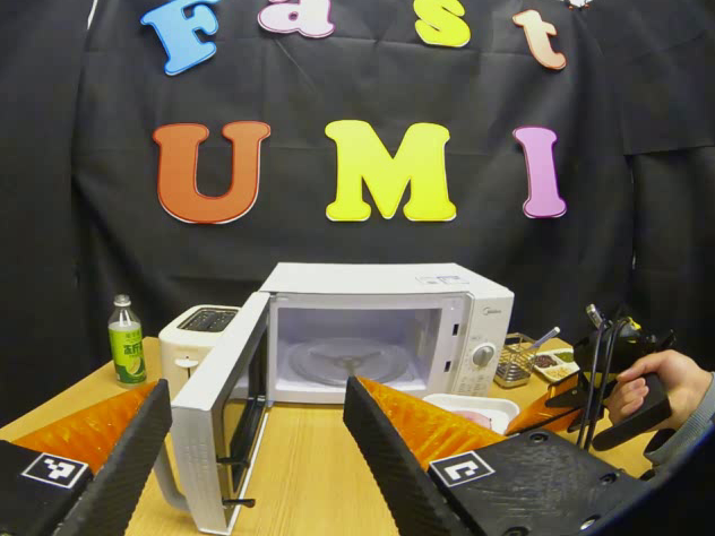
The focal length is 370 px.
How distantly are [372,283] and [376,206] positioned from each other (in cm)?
34.9

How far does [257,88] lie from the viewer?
81.1 cm

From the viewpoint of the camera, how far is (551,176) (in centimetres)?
93.2

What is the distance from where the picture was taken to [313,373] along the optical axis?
63.8 cm

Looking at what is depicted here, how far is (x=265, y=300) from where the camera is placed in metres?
0.491

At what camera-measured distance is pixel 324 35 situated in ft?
2.682

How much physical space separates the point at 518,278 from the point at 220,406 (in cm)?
94.2

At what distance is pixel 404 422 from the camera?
12.2 cm

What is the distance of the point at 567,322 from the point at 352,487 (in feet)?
3.160

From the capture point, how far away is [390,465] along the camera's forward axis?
0.103m

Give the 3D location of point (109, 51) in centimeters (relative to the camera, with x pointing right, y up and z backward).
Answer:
(-68.7, 71.7, -68.1)

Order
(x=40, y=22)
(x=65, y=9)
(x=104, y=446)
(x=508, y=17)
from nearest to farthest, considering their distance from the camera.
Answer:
(x=104, y=446) < (x=40, y=22) < (x=65, y=9) < (x=508, y=17)

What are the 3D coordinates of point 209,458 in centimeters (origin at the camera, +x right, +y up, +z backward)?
(-9.4, -16.2, -21.3)

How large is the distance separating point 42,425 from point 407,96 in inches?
45.37

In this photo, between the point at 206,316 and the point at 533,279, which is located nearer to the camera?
the point at 206,316

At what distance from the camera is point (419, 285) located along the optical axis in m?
0.609

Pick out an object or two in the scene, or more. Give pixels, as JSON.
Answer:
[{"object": "microwave oven", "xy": [389, 326]}, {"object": "wooden worktop", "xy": [315, 502]}]

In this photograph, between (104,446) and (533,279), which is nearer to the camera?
(104,446)
